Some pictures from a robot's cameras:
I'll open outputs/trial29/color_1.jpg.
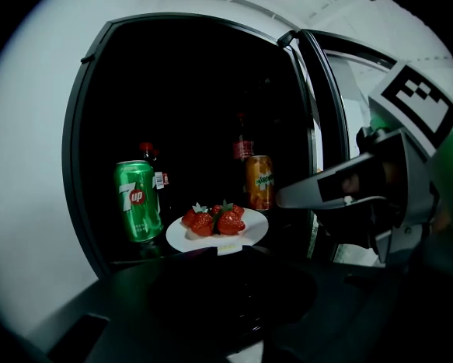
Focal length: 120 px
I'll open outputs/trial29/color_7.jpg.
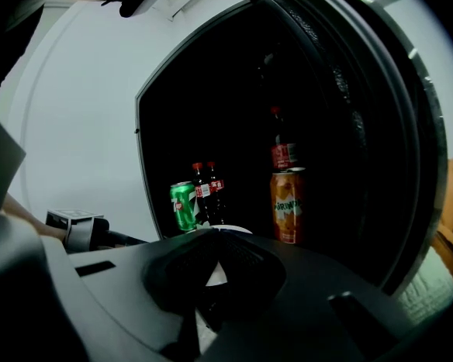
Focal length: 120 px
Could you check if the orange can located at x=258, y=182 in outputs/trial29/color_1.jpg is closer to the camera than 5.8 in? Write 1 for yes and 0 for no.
0
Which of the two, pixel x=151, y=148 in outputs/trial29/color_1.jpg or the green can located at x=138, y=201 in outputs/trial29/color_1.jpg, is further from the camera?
pixel x=151, y=148 in outputs/trial29/color_1.jpg
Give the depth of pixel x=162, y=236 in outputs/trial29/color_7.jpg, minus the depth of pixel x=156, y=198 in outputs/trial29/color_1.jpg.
3.2 in
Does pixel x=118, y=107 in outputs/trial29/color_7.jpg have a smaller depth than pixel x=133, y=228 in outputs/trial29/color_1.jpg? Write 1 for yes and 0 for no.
0
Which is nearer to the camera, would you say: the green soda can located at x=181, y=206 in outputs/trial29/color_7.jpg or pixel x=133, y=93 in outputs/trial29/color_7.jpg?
the green soda can located at x=181, y=206 in outputs/trial29/color_7.jpg
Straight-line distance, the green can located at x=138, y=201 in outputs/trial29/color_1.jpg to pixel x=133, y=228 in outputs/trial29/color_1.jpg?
1.6 in
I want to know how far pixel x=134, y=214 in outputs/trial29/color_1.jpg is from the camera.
5.3 in
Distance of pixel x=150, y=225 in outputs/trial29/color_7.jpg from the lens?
19.3 in
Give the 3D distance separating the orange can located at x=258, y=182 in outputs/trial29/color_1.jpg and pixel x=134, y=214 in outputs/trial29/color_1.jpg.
8.7 in
